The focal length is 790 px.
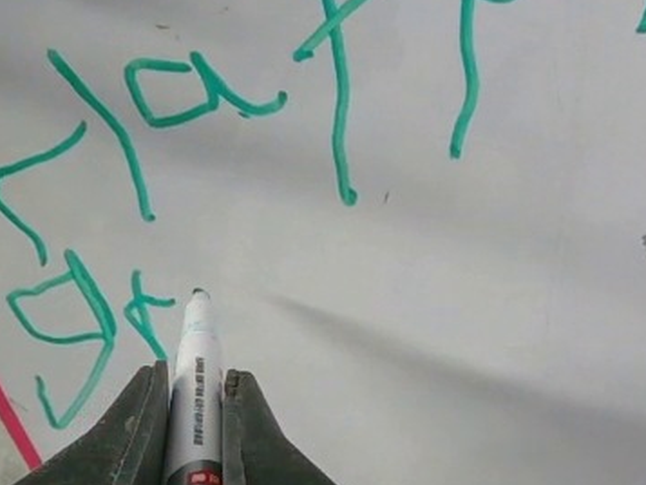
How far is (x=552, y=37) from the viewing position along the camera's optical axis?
0.615 feet

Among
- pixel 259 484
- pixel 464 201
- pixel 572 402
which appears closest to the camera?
pixel 259 484

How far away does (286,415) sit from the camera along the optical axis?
0.25m

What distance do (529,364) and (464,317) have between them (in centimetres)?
2.6

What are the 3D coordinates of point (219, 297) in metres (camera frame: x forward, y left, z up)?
(0.229, 0.031, -0.016)

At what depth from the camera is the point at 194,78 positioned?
194 millimetres

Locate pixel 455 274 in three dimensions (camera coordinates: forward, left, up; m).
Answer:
(0.222, -0.036, -0.009)

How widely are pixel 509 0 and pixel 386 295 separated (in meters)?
0.08

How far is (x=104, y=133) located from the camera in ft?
0.66

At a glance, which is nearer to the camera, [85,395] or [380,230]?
[380,230]

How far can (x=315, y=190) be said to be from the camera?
0.687 ft

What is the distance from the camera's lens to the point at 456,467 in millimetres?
262

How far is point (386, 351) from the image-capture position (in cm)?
23.7

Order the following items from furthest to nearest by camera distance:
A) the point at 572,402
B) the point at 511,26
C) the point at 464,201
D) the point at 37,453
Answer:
the point at 37,453, the point at 572,402, the point at 464,201, the point at 511,26

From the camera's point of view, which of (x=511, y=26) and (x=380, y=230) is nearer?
(x=511, y=26)

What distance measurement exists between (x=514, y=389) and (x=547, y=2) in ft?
0.38

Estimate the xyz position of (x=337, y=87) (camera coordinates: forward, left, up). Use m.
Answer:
(0.195, -0.003, 0.037)

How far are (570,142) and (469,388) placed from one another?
3.23 inches

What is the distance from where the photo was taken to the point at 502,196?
0.685ft

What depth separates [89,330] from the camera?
0.24 m

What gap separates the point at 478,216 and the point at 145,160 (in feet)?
0.29

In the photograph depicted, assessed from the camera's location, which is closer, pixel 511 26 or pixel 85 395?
pixel 511 26

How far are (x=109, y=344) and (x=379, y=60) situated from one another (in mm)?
120
